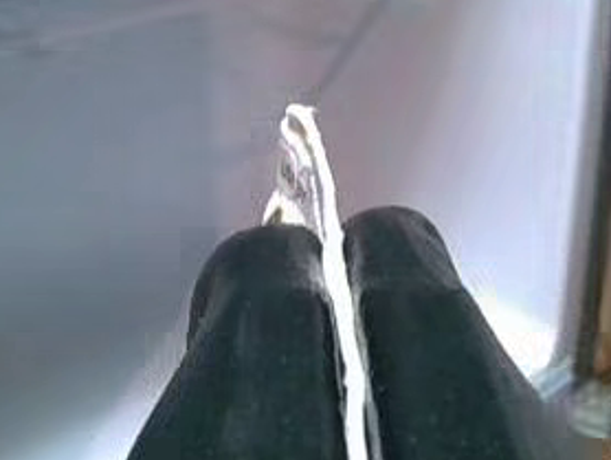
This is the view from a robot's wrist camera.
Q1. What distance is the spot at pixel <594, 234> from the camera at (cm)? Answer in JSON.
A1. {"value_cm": 44.7}

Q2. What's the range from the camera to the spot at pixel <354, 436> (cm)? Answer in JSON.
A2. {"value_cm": 6.8}

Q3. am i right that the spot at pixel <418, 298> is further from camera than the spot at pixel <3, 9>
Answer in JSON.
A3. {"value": false}

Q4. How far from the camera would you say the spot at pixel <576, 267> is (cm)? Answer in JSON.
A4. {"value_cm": 45.8}

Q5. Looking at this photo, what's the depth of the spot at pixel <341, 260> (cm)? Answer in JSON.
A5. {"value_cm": 9.0}

